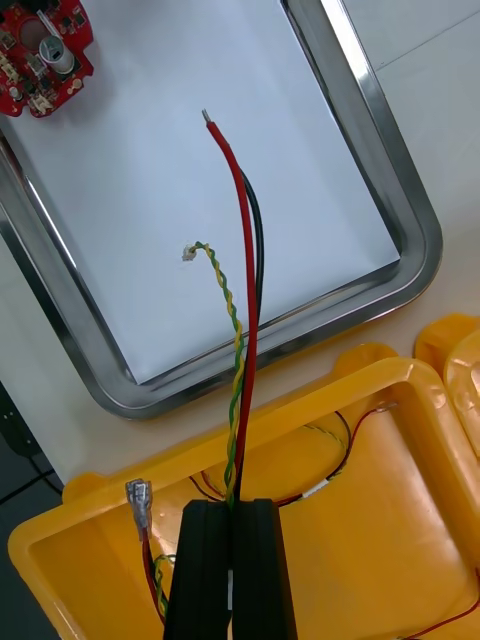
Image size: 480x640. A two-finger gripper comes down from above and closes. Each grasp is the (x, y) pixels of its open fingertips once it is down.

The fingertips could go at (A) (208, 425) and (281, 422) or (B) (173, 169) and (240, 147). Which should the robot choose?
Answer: A

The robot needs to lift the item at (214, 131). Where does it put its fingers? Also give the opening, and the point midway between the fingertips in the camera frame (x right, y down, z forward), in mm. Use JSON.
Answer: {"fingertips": [[213, 392], [277, 410]], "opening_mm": 25, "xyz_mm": [5, 31, 149]}

